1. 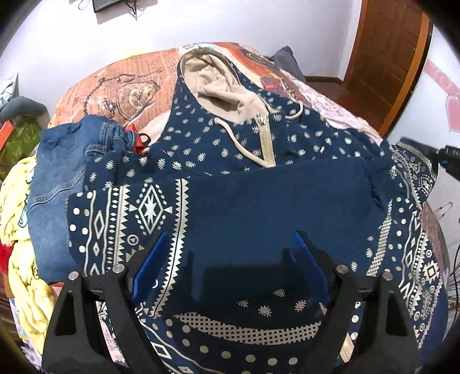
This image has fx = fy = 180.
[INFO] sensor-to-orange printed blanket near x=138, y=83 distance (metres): 0.383
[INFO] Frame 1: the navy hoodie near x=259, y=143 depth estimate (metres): 0.216
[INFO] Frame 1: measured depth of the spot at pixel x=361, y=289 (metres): 0.054
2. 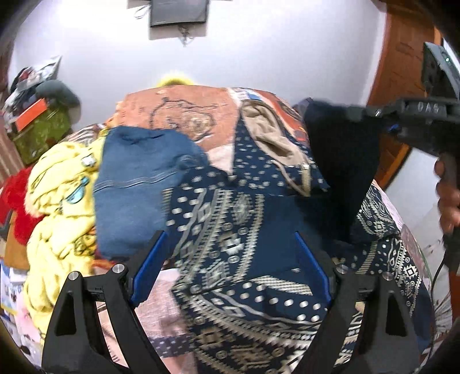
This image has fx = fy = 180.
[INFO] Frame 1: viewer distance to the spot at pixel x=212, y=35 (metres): 0.916
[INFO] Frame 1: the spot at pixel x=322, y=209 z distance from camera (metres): 0.182
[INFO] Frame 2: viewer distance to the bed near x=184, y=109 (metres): 0.531
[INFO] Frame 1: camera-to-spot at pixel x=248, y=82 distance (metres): 0.323
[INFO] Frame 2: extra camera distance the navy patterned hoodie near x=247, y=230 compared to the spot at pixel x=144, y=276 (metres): 0.191
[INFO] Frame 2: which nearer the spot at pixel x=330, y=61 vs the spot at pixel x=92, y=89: spot at pixel x=92, y=89
